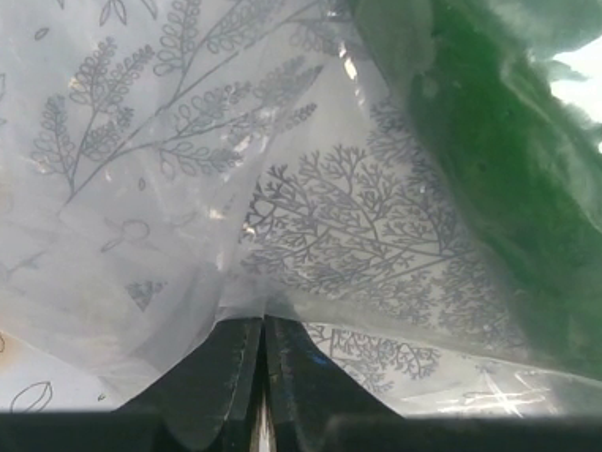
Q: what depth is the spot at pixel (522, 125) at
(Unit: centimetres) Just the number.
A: 9.9
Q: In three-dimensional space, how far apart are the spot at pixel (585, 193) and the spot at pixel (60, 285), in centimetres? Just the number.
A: 11.3
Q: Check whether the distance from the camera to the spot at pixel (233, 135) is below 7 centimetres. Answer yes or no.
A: no
